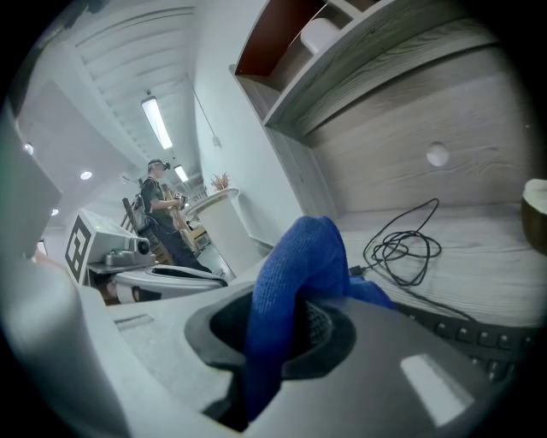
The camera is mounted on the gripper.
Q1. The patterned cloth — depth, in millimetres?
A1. patterned cloth not visible

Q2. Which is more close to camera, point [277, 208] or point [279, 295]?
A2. point [279, 295]

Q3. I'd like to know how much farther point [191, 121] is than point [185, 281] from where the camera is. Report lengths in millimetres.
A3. 1736

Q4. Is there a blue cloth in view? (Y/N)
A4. Y

